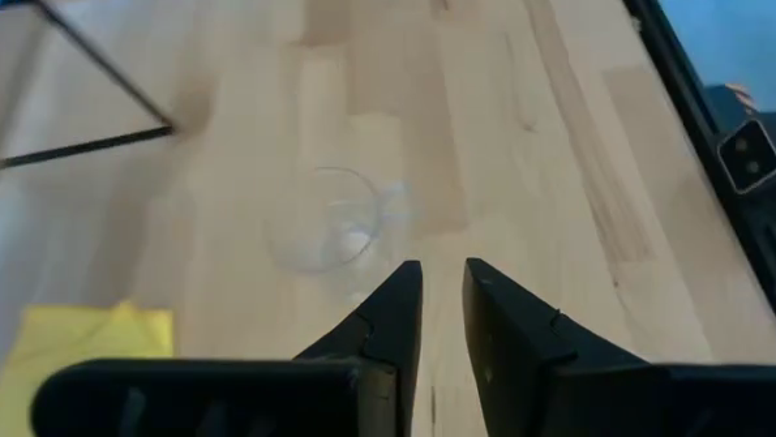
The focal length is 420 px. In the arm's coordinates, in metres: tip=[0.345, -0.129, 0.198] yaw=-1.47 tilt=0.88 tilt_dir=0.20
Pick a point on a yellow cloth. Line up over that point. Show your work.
Yellow cloth: pixel (69, 334)
Where the gripper would land: (459, 385)
Error right in the image: about -0.304 m
Error up in the image: about 0.041 m
Image right, in the arm's axes = (cos(yaw), sin(yaw)) = (cos(-1.47), sin(-1.47)) = (0.101, -0.995)
Image up, in the arm's axes = (-sin(yaw), cos(yaw)) = (0.995, 0.101)
Move = error right * image right + error up * image up = -0.304 * (0.101, -0.995) + 0.041 * (0.995, 0.101) = (0.010, 0.307) m
Target = tip + move = (0.345, -0.129) + (0.010, 0.307) = (0.355, 0.178) m
Distance to move = sqrt(0.010^2 + 0.307^2) = 0.307 m
Lined up before the move (within 0.02 m)? 0.307 >= 0.02, so no
